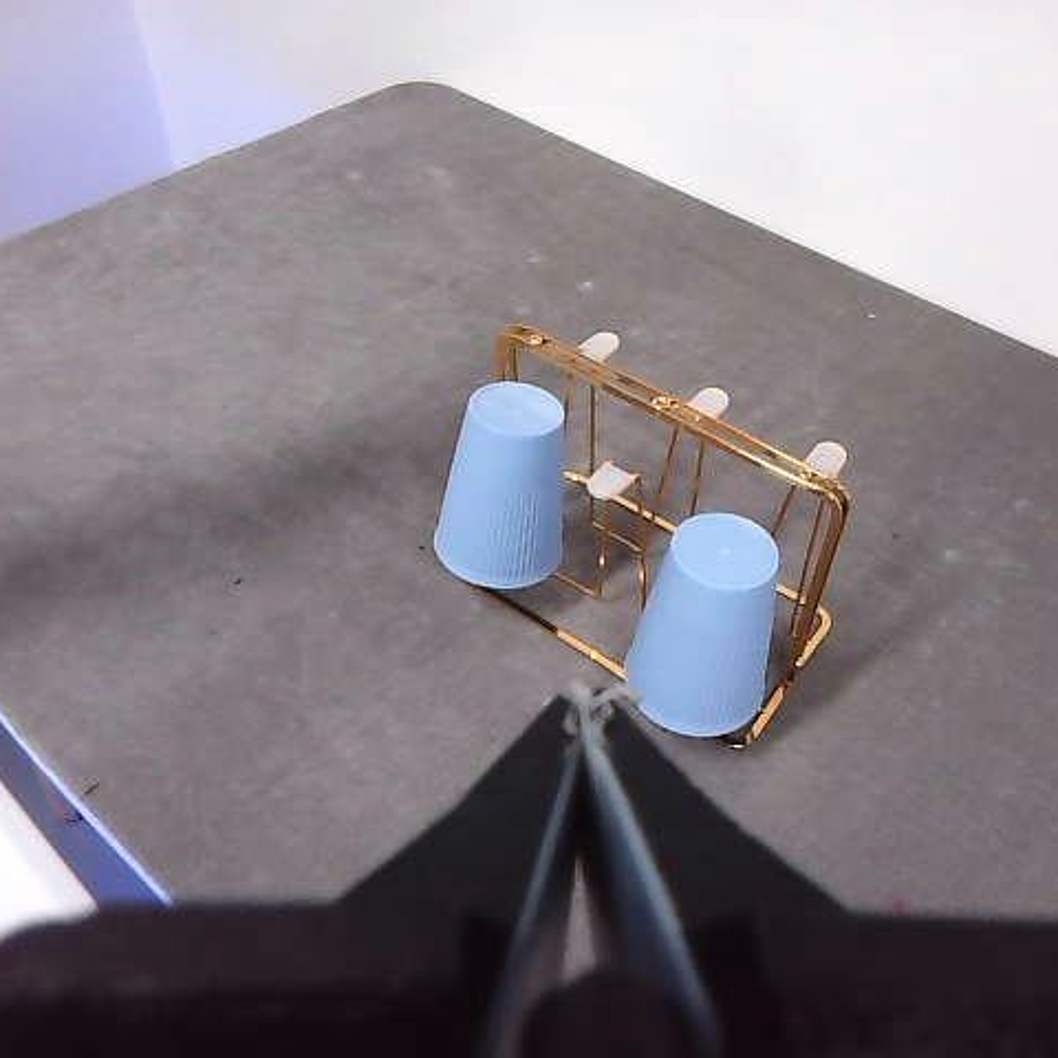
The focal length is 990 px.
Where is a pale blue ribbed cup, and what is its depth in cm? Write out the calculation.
Pixel: (499, 523)
Edges: (497, 587), (501, 382)
Size in the image = √((501 - 497)² + (587 - 382)²) = 205 px
Real size ≈ 12.0 cm
Distance from the camera = focal length × real size / size in the image = 990 × 12.0 / 205 = 58.0 cm
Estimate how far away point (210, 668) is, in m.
0.606
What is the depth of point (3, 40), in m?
1.167
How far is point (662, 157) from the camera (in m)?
0.994
